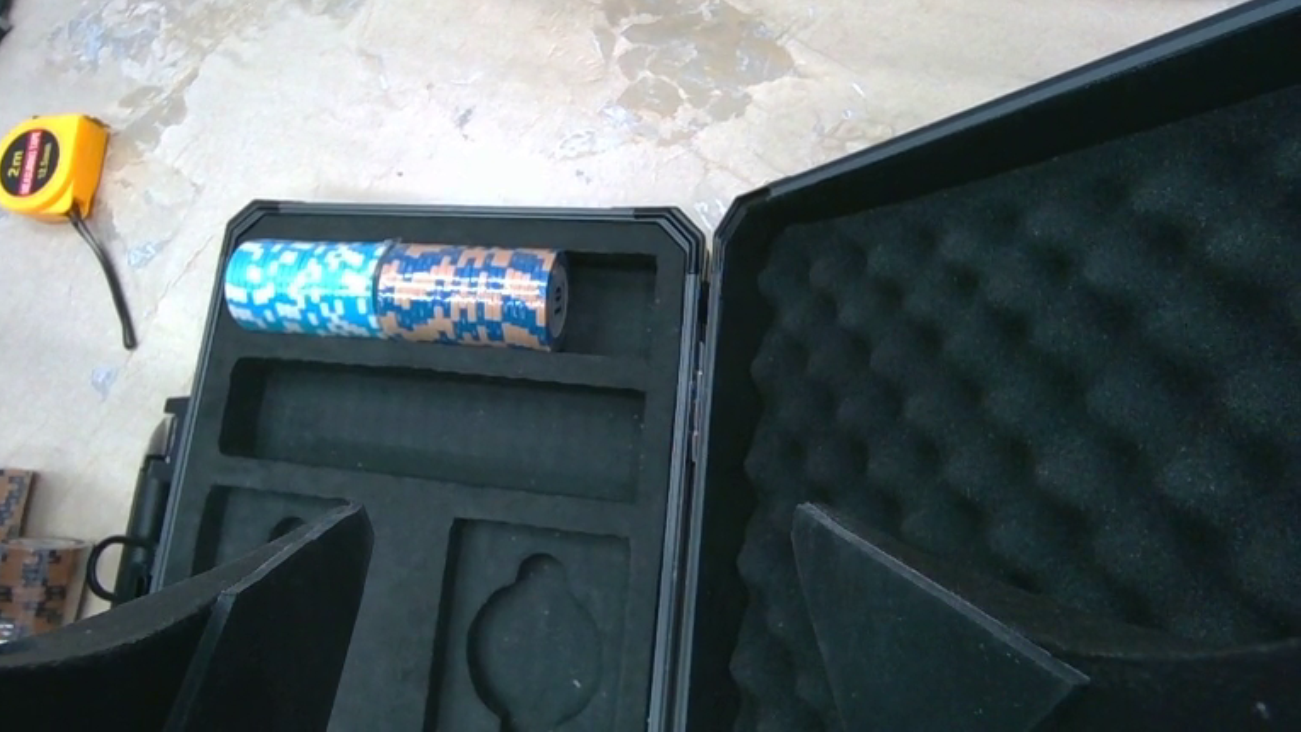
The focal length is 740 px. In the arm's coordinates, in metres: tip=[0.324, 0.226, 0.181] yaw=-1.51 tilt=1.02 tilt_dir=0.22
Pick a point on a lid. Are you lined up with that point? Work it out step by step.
Lid: at (1031, 358)
Going straight down, the gripper lands at: (663, 521)
Offset right in the picture ≈ 0.102 m
Offset up in the picture ≈ 0.037 m
Picture right, in the arm's axes = (cos(yaw), sin(yaw)) = (cos(-1.51), sin(-1.51)) = (0.061, -0.998)
Picture up, in the arm's axes = (-sin(yaw), cos(yaw)) = (0.998, 0.061)
Move = offset right × picture right + offset up × picture up = 0.102 × (0.061, -0.998) + 0.037 × (0.998, 0.061) = (0.043, -0.100) m
Target = tip + move = (0.324, 0.226) + (0.043, -0.100) = (0.367, 0.126) m
Distance to move = √(0.043² + (-0.100)²) = 0.109 m
Lined up (within 0.02 m)? 0.109 ≥ 0.02, so no
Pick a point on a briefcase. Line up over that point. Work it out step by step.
Briefcase: at (461, 213)
Going straight down, the gripper lands at: (663, 521)
Offset right in the picture ≈ -0.077 m
Offset up in the picture ≈ 0.120 m
Picture right, in the arm's axes = (cos(yaw), sin(yaw)) = (cos(-1.51), sin(-1.51)) = (0.061, -0.998)
Picture up, in the arm's axes = (-sin(yaw), cos(yaw)) = (0.998, 0.061)
Move = offset right × picture right + offset up × picture up = -0.077 × (0.061, -0.998) + 0.120 × (0.998, 0.061) = (0.115, 0.084) m
Target = tip + move = (0.324, 0.226) + (0.115, 0.084) = (0.439, 0.310) m
Distance to move = √(0.115² + 0.084²) = 0.142 m
Lined up already (within 0.02 m)? 0.142 ≥ 0.02, so no
